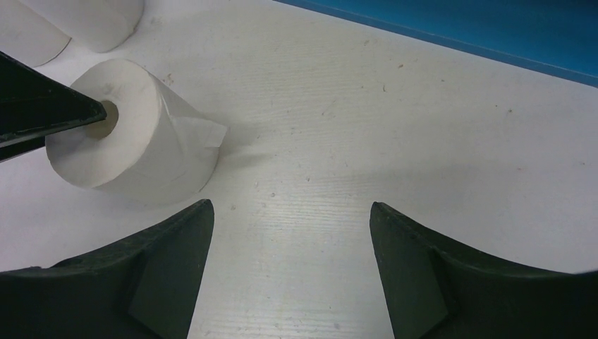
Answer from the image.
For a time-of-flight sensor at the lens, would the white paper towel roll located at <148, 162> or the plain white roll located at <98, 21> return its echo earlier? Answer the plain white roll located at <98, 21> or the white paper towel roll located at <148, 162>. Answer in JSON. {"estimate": "the white paper towel roll"}
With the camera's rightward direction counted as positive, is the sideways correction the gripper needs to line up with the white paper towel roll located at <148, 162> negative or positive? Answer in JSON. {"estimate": "negative"}
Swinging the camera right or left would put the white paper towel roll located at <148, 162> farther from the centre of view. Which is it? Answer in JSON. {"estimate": "right"}
